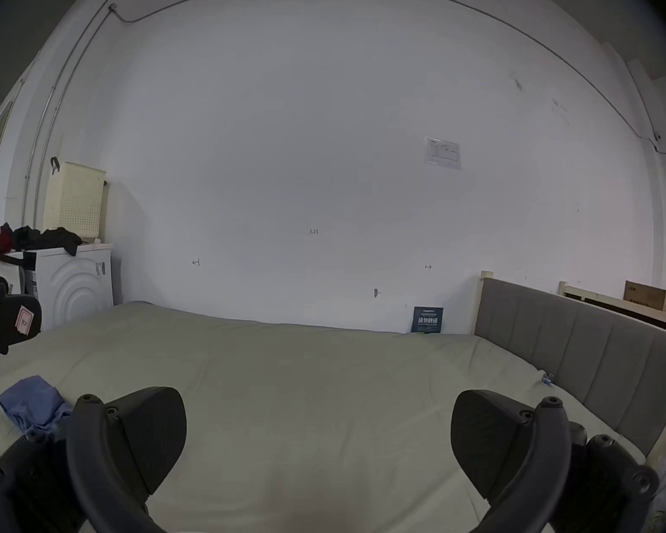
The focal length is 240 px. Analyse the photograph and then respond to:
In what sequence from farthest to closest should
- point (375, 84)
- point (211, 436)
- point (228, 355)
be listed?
1. point (375, 84)
2. point (228, 355)
3. point (211, 436)

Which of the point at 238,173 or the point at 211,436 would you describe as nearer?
the point at 211,436

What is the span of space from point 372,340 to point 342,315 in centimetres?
25.5

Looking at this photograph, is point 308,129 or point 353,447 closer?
point 353,447

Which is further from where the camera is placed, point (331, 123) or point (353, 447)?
point (331, 123)

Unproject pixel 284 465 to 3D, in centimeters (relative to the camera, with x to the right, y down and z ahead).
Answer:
(-8.2, 36.2, 33.6)

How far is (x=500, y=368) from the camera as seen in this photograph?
693 mm

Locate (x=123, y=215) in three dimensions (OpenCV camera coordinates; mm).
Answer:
(-1340, -349, 1150)

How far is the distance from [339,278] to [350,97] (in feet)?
3.271

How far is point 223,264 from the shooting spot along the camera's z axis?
119.0cm

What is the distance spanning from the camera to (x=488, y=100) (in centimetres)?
114.1

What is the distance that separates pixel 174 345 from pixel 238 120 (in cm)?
118.3

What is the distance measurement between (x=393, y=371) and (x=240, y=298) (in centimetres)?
85.2

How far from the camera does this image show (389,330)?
1.236 meters

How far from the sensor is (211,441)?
353 mm

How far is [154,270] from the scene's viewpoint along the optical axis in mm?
1183

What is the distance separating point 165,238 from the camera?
117.2 centimetres

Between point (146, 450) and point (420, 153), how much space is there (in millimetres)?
1413

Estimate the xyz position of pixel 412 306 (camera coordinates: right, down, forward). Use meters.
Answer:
(0.421, 0.206, 1.229)

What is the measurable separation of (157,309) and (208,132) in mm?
1029

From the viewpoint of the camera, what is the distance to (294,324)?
1.138 m

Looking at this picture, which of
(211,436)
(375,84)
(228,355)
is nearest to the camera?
(211,436)

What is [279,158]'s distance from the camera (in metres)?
1.156
